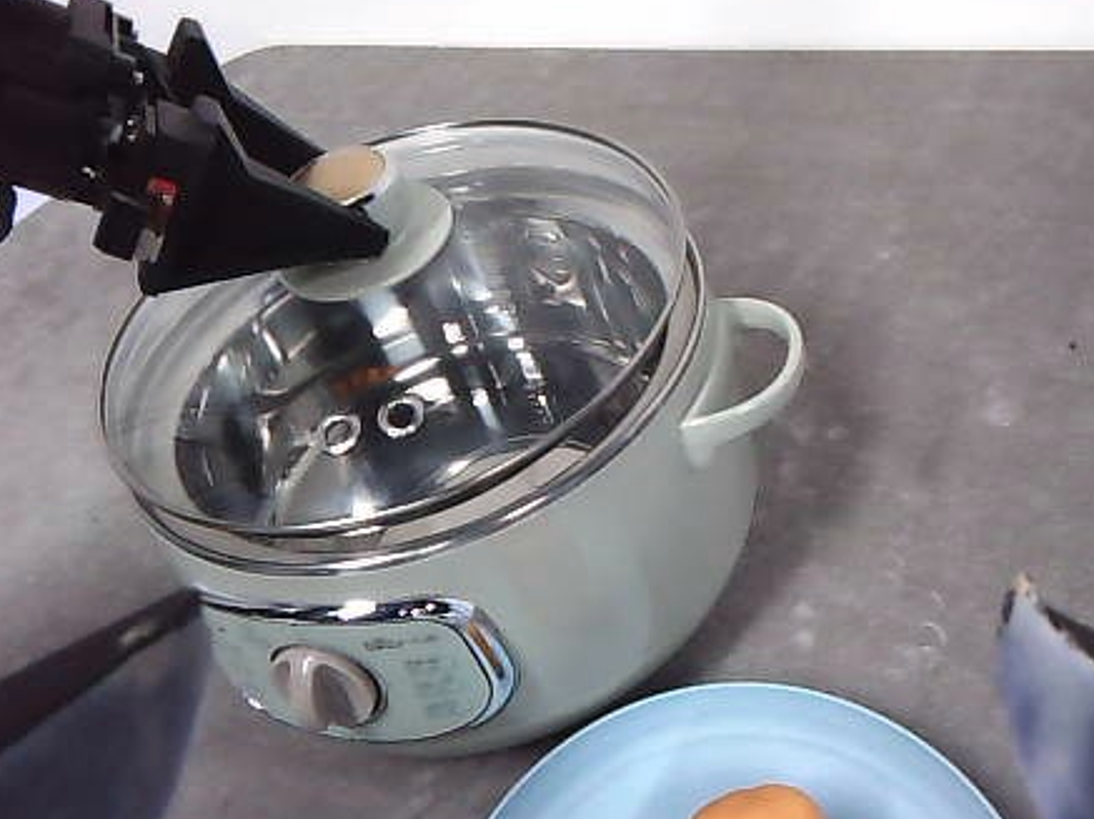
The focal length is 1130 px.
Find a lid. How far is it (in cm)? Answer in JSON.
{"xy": [351, 394], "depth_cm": 52.8}
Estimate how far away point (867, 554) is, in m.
0.49
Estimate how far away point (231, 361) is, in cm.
49.0
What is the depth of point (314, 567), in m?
0.37
